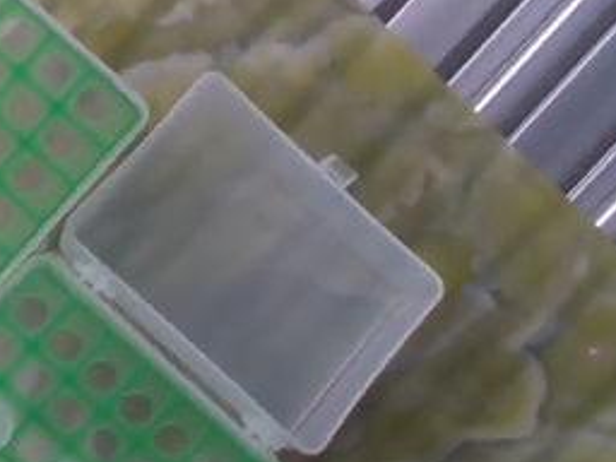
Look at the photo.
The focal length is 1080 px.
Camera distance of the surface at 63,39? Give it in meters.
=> 0.369 m
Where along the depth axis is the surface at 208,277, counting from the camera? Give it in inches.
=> 20.2 in
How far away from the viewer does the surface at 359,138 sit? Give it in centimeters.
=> 51.9 cm
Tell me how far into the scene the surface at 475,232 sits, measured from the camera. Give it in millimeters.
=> 529 mm
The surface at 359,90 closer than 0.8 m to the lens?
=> Yes
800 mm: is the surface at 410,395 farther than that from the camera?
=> No
